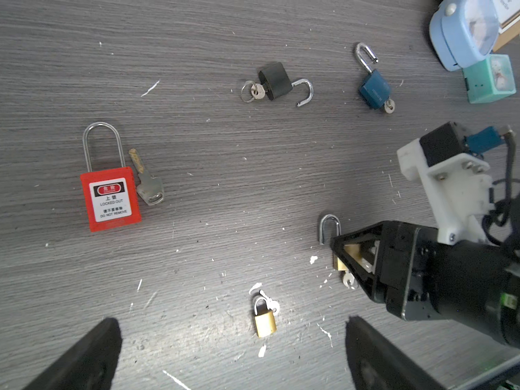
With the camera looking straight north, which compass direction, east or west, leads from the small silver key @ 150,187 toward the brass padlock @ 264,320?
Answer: east
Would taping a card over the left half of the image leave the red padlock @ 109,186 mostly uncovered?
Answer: no
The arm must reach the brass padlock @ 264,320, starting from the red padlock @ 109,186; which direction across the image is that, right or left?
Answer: right
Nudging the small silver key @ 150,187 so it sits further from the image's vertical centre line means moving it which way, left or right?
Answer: left
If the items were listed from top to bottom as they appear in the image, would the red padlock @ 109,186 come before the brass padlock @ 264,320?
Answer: yes
